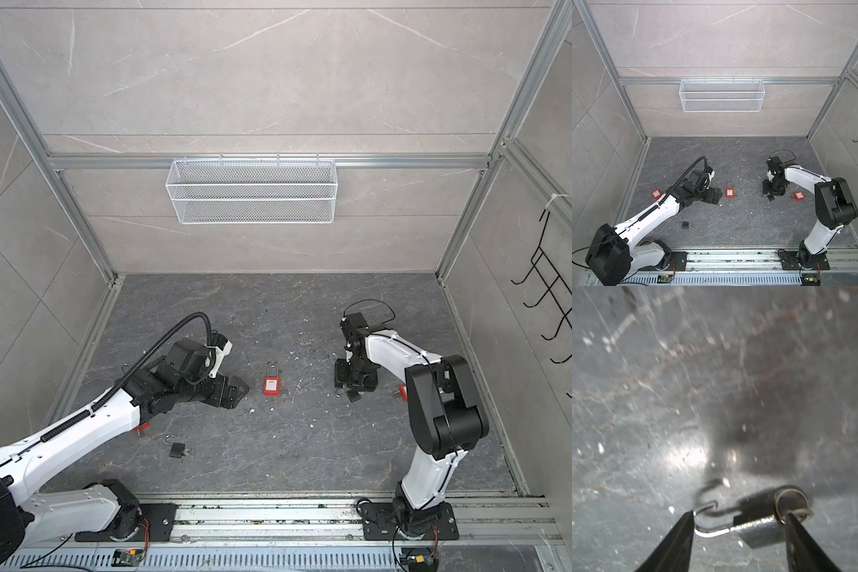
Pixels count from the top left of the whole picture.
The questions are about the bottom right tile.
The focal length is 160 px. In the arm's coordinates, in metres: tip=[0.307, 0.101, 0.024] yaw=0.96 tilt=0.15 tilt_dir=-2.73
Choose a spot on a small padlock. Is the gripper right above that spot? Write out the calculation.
Small padlock: at (758, 530)
Going straight down, the gripper lands at: (740, 498)
Gap right in the image ≈ 0.013 m
Gap up in the image ≈ -0.019 m
Image right, in the arm's axes = (cos(yaw), sin(yaw)) = (cos(0.96), sin(0.96)) = (0.574, 0.819)
Image up, in the arm's axes = (-sin(yaw), cos(yaw)) = (-0.819, 0.574)
Move = gap right · image right + gap up · image up = 0.013 · (0.574, 0.819) + (-0.019) · (-0.819, 0.574) = (0.023, 0.000) m
New position = tip + move = (0.307, 0.101) + (0.023, 0.000) = (0.330, 0.101) m
Length of the move = √(0.023² + 0.000²) = 0.023 m
Lined up (within 0.02 m)? 0.023 ≥ 0.02, so no
